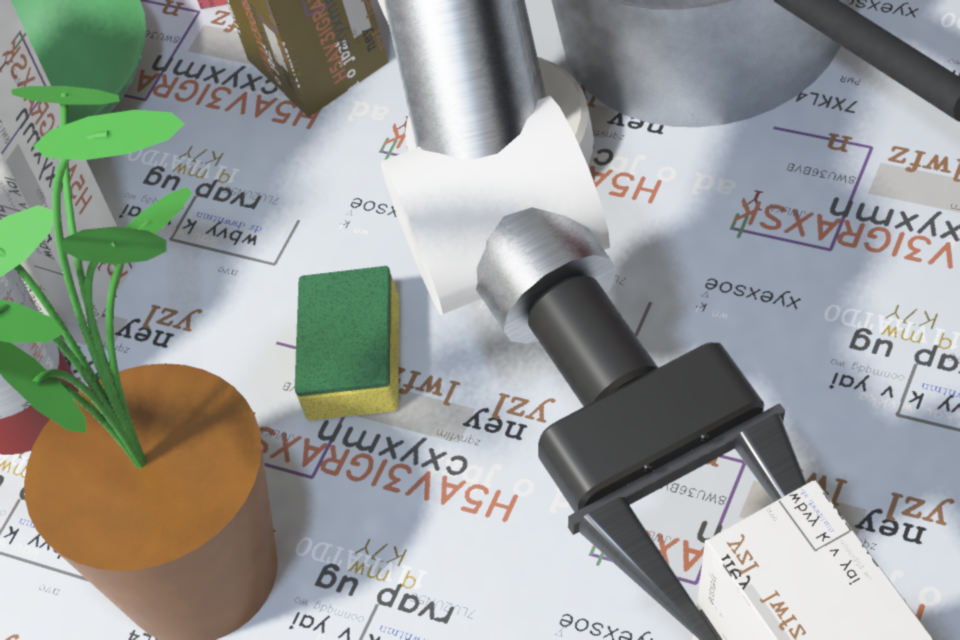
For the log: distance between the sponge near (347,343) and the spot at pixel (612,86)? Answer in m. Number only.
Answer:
0.25
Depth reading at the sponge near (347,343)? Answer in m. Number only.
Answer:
1.46
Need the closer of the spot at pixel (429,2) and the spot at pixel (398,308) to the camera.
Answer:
spot at pixel (429,2)
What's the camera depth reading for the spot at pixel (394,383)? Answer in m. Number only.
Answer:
1.46
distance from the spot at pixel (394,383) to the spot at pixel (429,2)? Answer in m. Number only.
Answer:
0.28
